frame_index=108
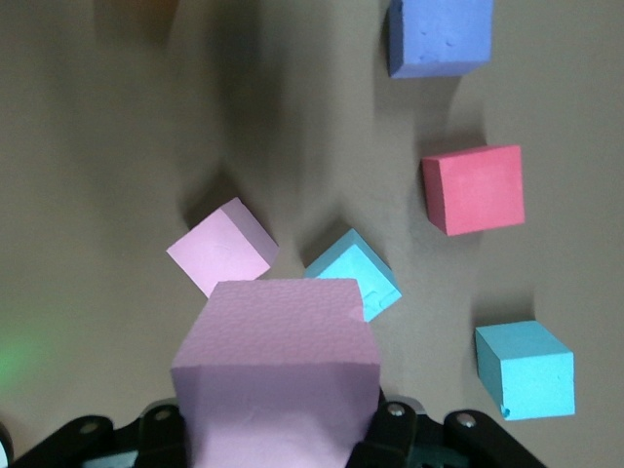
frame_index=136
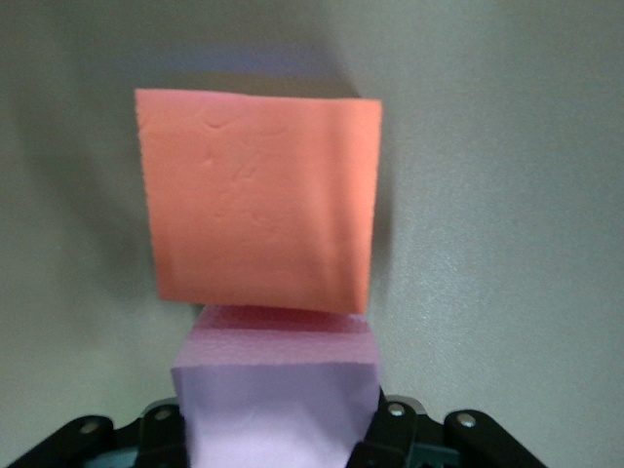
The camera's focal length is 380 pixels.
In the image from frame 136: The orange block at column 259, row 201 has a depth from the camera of 4.0 in.
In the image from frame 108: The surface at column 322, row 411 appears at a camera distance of 4.4 in.
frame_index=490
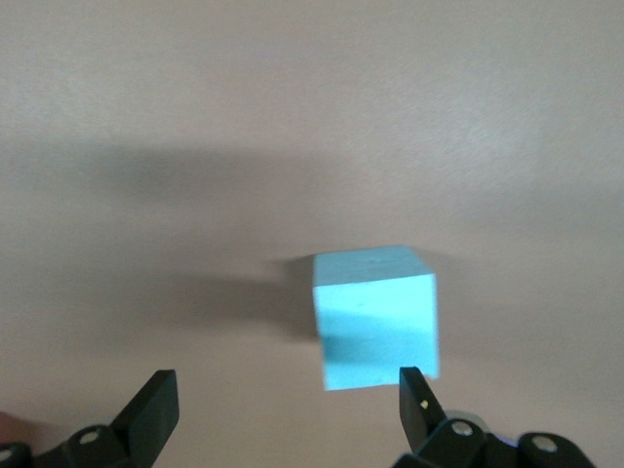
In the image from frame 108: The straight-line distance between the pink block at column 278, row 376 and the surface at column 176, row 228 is 11.2 in.
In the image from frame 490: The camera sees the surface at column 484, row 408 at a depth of 10.6 in.
